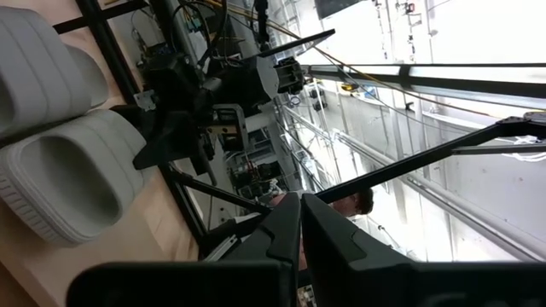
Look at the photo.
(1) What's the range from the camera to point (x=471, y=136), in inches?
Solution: Somewhere near 24.3 inches.
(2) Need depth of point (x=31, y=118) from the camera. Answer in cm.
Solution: The depth is 21.5 centimetres.
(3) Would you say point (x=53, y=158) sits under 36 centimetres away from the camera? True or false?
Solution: true
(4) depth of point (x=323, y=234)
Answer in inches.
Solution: Approximately 2.8 inches.
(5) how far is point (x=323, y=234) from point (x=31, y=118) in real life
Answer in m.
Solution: 0.254 metres
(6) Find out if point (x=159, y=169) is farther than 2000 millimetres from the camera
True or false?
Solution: false
